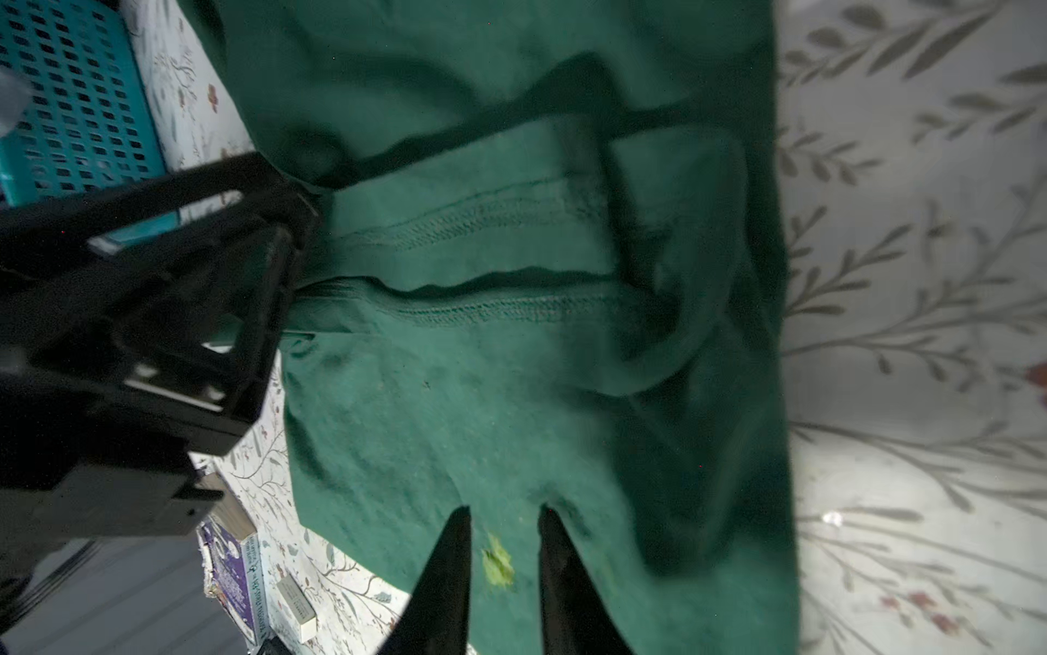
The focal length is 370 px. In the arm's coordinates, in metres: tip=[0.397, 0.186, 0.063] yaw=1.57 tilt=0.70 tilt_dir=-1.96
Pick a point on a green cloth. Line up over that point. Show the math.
Green cloth: at (529, 346)
Going straight down, the gripper lands at: (551, 479)
Error right in the picture ≈ -0.004 m
Error up in the picture ≈ 0.041 m
Picture right, in the arm's axes = (cos(yaw), sin(yaw)) = (cos(1.57), sin(1.57)) = (0.001, 1.000)
Picture up, in the arm's axes = (-sin(yaw), cos(yaw)) = (-1.000, 0.001)
Move = error right * picture right + error up * picture up = -0.004 * (0.001, 1.000) + 0.041 * (-1.000, 0.001) = (-0.041, -0.004) m
New position = tip + move = (0.397, 0.186) + (-0.041, -0.004) = (0.356, 0.182) m
Length of the move = sqrt((-0.041)^2 + (-0.004)^2) = 0.041 m
Lined up to begin with (within 0.02 m)? 0.041 >= 0.02, so no
